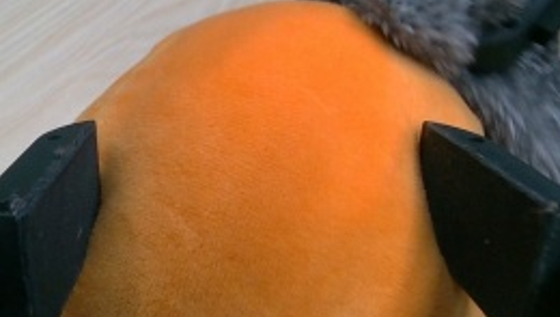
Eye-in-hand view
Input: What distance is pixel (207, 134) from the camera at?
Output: 8.9 centimeters
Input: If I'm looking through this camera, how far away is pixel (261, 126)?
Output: 8.9 centimeters
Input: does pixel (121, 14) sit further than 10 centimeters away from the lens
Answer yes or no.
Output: yes
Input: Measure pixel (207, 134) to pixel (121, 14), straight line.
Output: 20.2 centimeters
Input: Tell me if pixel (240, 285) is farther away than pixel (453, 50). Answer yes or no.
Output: no
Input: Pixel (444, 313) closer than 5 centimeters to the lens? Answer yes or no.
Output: no
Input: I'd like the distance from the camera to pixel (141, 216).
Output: 8.6 centimeters
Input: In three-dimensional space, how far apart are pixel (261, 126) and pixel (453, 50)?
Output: 6.3 centimeters
